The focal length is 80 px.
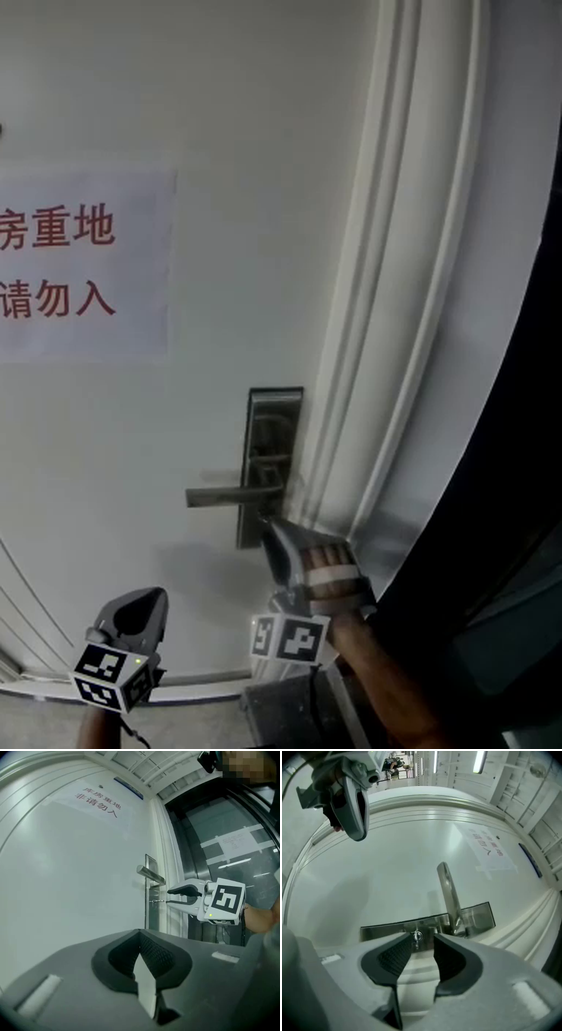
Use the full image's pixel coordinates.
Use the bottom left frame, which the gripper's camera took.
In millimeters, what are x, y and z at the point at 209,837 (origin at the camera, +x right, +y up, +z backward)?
(642, 495, -543)

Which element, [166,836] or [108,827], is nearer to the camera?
[108,827]

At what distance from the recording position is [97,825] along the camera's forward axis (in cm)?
19.8

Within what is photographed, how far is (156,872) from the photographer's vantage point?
0.35 meters

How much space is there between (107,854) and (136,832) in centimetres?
20.0

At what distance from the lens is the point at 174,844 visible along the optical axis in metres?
0.57

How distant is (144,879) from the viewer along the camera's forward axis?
0.30 metres

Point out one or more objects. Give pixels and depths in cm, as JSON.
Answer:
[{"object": "key", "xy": [156, 901], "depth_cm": 31.0}]

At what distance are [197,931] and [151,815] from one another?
872 mm

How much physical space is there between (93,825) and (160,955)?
0.33m

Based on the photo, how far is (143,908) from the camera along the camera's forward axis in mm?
275

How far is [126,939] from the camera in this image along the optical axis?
80mm

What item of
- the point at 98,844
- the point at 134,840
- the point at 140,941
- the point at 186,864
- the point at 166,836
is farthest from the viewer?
the point at 186,864

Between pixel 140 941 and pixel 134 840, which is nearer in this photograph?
pixel 140 941

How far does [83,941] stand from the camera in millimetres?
143

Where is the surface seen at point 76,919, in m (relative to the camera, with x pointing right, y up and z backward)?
(-0.133, -0.061, -0.144)

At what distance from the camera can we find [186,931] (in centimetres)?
44.6

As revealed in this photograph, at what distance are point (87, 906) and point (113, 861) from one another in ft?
0.45
